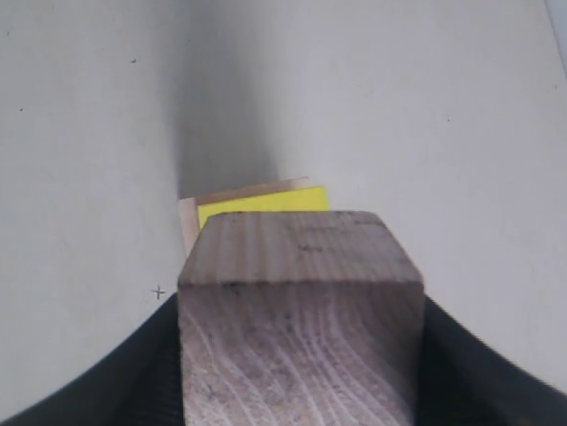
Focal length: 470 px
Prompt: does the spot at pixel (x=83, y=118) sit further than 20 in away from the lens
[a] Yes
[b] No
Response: b

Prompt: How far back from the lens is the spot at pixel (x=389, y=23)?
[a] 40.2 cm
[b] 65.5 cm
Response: a

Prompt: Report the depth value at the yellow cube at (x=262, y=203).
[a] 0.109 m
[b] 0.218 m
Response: b

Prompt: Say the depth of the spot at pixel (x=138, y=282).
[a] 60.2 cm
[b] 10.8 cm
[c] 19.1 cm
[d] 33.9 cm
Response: d

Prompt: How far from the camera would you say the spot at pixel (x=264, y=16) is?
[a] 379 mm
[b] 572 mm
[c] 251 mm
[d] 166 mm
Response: a

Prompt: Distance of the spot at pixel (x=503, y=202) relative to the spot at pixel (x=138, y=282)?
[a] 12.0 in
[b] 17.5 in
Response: a

